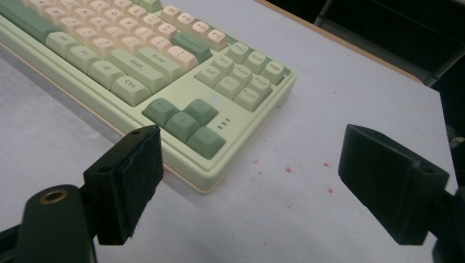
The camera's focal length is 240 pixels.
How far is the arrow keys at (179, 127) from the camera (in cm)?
16.3
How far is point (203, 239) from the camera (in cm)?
13.8
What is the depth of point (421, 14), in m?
1.255
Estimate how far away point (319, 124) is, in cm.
24.4
